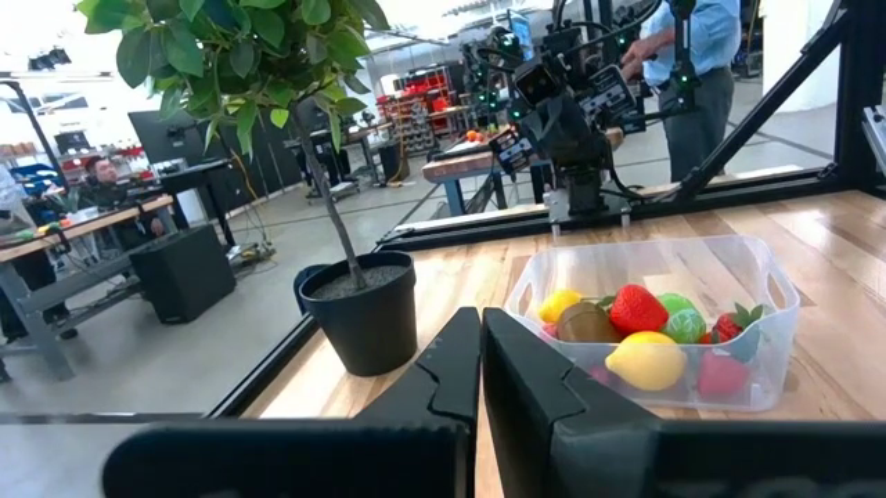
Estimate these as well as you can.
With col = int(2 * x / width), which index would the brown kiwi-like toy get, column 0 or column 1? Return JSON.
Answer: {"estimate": "column 1"}
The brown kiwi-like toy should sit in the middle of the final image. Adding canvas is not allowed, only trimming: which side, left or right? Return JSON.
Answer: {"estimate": "left"}
